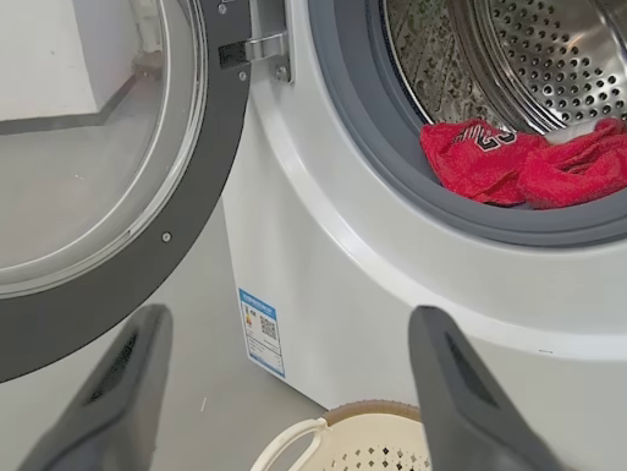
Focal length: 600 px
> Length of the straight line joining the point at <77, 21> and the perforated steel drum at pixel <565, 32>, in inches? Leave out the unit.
22.3
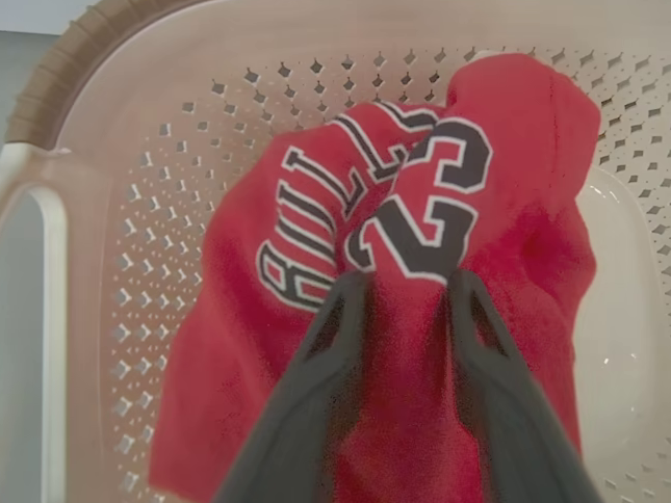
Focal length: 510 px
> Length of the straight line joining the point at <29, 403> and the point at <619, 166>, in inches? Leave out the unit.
10.8
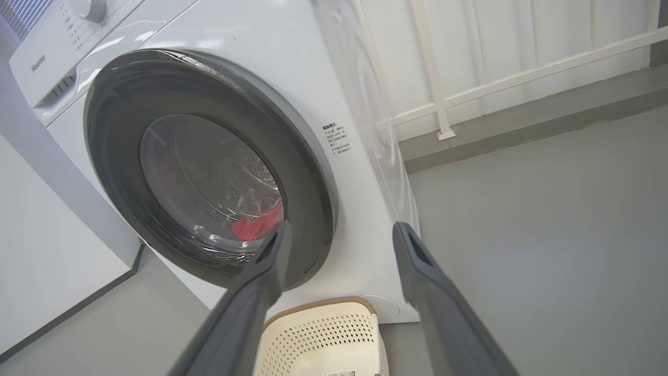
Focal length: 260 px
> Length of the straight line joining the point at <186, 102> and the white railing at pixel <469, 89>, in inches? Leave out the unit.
49.2
